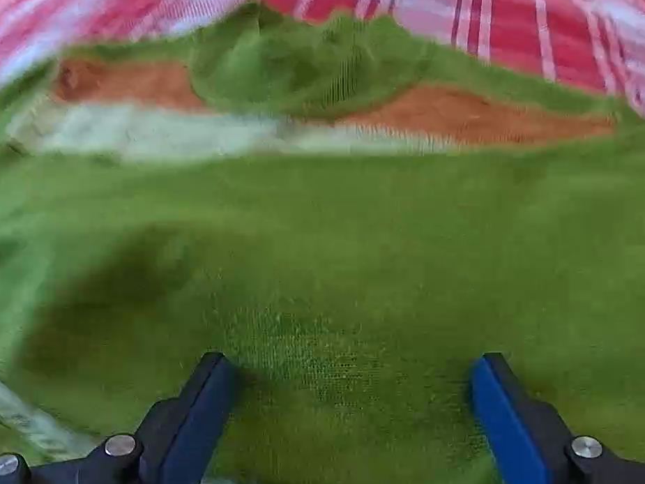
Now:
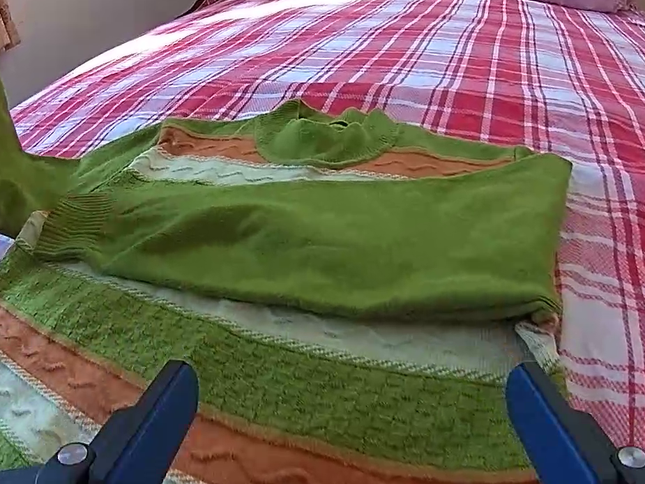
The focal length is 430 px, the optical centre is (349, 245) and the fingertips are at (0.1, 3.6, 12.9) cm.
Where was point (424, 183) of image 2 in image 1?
[484, 160]
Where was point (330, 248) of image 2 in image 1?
[331, 329]
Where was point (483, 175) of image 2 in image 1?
[577, 151]
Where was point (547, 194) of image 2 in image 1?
out of view
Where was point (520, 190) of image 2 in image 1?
out of view
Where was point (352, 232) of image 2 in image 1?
[369, 284]
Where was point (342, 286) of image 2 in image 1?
[365, 430]
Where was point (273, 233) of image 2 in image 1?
[222, 295]
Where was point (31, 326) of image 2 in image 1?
out of view
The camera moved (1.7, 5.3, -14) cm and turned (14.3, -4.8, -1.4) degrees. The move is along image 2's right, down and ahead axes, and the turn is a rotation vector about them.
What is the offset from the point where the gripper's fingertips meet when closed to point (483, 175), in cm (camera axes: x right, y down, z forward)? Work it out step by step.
Same point in image 1: (577, 151)
Lens distortion: too large to triangulate
Depth by eye ≈ 29.6 cm
Right of the camera ≈ 9.6 cm
Down from the camera ≈ -5.1 cm
Offset = (right, down, depth) - fingertips = (9.6, -5.1, 29.6) - (0.1, 3.6, 12.9) = (9.5, -8.7, 16.7) cm
Between the fingers? no
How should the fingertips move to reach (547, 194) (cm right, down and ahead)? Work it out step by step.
Same point in image 1: out of view, so can't triangulate
Depth by eye ≈ 25.8 cm
Right of the camera ≈ 12.9 cm
Down from the camera ≈ -3.3 cm
Offset = (right, down, depth) - fingertips = (12.9, -3.3, 25.8) - (0.1, 3.6, 12.9) = (12.8, -6.9, 12.9) cm
Between the fingers? no
